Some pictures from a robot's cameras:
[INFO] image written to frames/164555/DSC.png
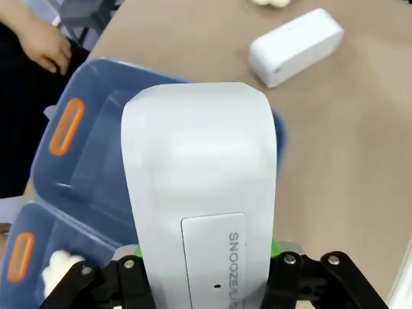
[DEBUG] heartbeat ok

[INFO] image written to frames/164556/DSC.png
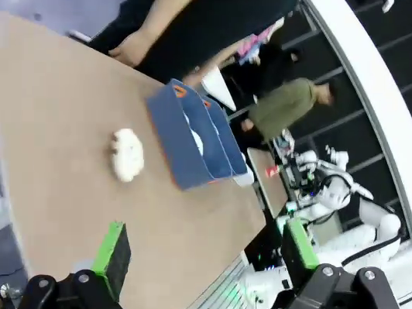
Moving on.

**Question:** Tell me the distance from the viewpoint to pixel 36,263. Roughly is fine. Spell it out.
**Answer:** twenty-seven centimetres

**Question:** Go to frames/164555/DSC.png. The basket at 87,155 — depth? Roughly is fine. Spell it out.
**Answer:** thirty-nine centimetres

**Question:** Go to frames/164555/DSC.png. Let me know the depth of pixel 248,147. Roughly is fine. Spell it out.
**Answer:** nine centimetres

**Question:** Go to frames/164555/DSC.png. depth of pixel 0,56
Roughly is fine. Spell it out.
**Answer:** thirty-nine centimetres

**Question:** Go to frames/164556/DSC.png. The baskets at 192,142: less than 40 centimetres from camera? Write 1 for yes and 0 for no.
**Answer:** 0

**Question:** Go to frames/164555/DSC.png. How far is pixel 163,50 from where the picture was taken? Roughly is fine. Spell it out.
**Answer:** forty-three centimetres

